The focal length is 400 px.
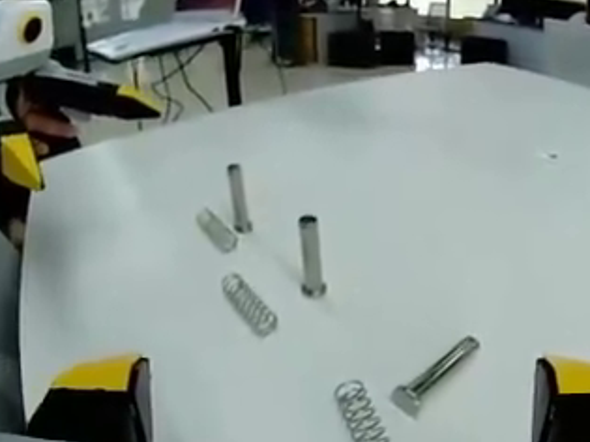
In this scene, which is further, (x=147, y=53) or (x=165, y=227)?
(x=147, y=53)

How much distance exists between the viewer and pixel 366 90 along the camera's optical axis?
2.540 feet

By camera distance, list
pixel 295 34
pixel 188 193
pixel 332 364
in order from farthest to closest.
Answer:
pixel 295 34 > pixel 188 193 > pixel 332 364

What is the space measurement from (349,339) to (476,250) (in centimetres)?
13.6

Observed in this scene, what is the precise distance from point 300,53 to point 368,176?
16.089ft

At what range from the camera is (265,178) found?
1.422ft

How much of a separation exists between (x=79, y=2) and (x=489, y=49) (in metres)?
5.29

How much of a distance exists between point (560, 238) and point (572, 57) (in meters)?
1.01

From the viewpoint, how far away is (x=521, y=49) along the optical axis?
369.8 centimetres

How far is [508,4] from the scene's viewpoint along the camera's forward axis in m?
3.90

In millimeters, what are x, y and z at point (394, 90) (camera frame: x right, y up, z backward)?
(201, 266, -764)

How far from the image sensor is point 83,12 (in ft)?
13.90

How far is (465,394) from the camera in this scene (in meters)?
0.18

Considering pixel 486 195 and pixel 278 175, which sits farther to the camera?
pixel 278 175

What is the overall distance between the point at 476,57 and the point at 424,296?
4.68 m

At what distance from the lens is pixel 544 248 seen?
279mm

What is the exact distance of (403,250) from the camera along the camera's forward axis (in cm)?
30.0

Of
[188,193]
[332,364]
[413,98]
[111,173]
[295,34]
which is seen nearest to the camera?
[332,364]

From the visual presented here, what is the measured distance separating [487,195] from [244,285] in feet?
0.83

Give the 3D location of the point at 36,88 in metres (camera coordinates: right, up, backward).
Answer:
(-0.233, 0.111, -0.284)

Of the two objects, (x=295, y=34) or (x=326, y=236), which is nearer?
(x=326, y=236)

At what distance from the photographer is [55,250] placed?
13.20 inches

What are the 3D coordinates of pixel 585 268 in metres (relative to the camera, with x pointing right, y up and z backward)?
(0.224, -0.042, -0.248)
